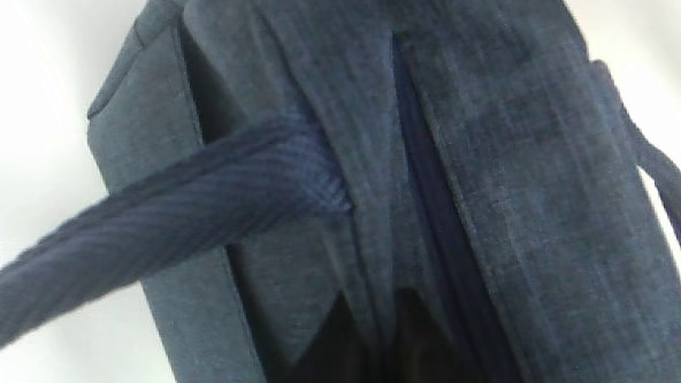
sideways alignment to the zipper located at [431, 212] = 0.01 m right.
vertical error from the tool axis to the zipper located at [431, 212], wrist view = 0.03 m up.
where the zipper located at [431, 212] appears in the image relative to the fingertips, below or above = Above.
